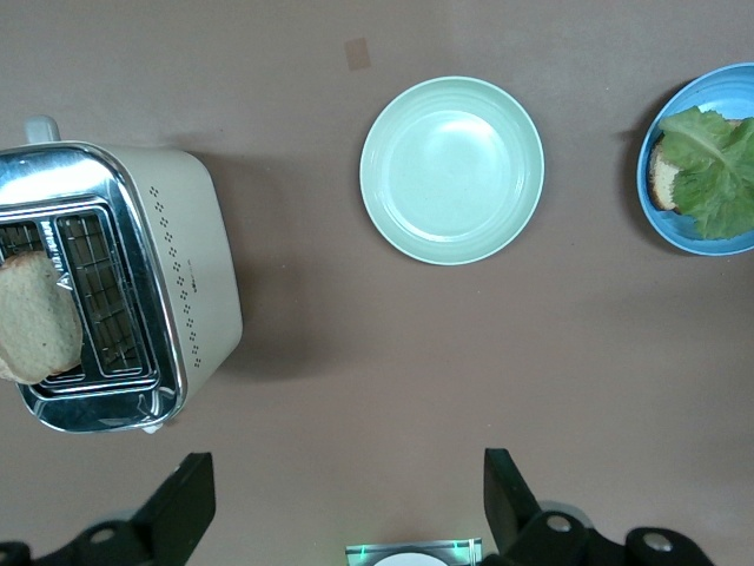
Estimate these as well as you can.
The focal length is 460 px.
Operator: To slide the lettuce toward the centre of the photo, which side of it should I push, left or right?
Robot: Right.
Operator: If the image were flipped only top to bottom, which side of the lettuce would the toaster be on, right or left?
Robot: Left.
